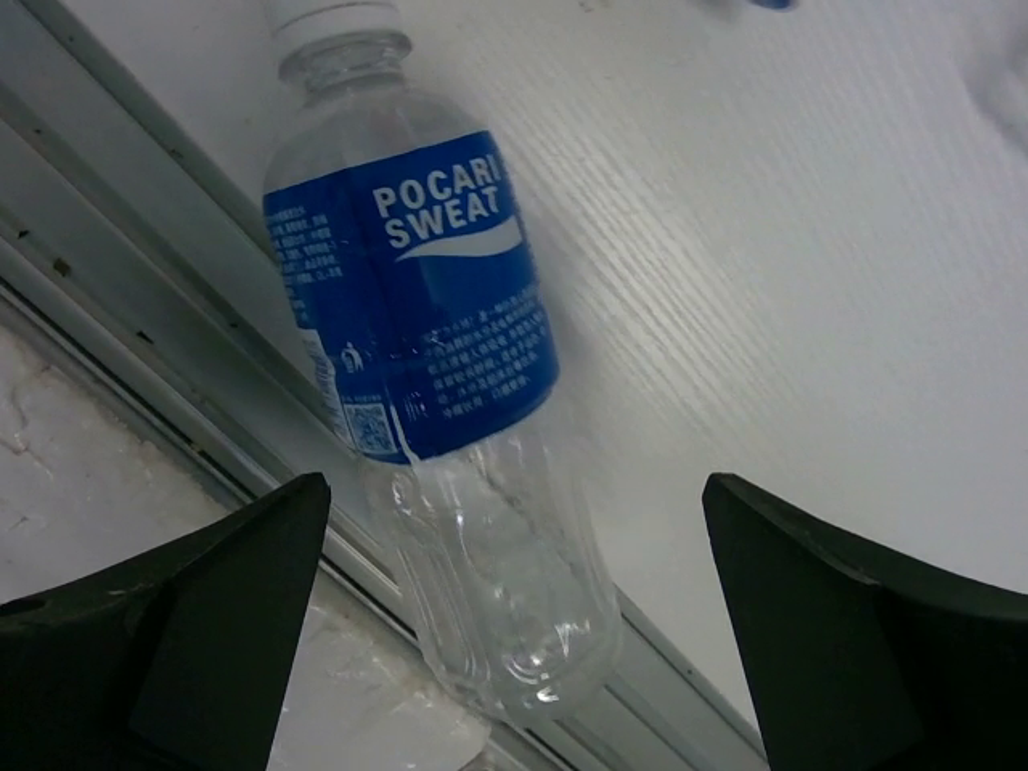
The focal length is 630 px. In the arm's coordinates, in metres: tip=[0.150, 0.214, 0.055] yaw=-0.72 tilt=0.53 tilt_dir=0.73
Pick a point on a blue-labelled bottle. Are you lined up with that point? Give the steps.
Blue-labelled bottle: pixel (426, 322)
Going straight down, the gripper lands at: (499, 393)
Error right in the image ≈ -0.018 m
Error up in the image ≈ 0.040 m
Image right, in the arm's axes = (cos(yaw), sin(yaw)) = (cos(-0.72), sin(-0.72)) = (0.752, -0.659)
Image up, in the arm's axes = (-sin(yaw), cos(yaw)) = (0.659, 0.752)
Move = error right × image right + error up × image up = -0.018 × (0.752, -0.659) + 0.040 × (0.659, 0.752) = (0.013, 0.042) m
Target = tip + move = (0.150, 0.214) + (0.013, 0.042) = (0.163, 0.256) m
Distance to move = √(0.013² + 0.042²) = 0.044 m
Lined up (within 0.02 m)? 0.044 ≥ 0.02, so no
